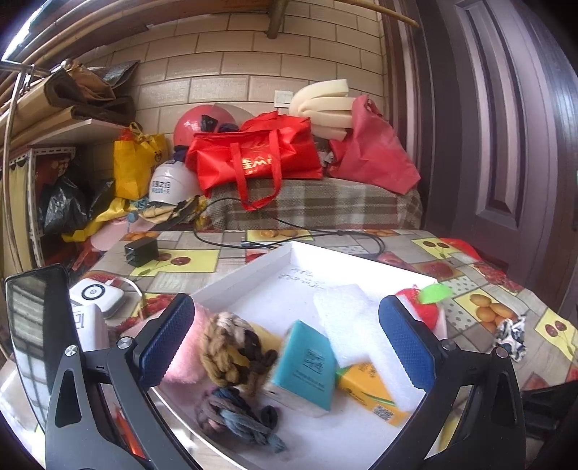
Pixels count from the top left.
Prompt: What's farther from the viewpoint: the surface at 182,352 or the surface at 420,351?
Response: The surface at 182,352

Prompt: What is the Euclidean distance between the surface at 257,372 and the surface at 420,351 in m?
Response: 0.112 m

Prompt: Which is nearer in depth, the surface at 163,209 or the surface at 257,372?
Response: The surface at 257,372

